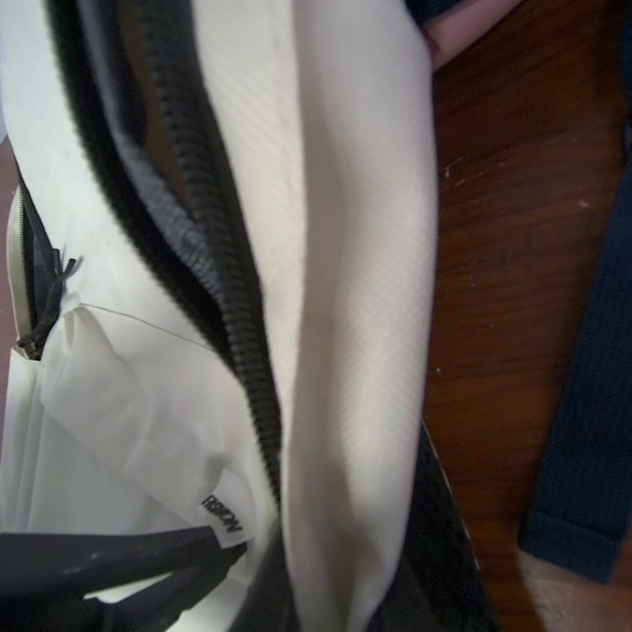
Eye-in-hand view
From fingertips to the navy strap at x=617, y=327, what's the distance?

0.107 metres

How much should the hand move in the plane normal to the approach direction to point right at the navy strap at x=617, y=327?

right 0.095 metres / up 0.035 metres

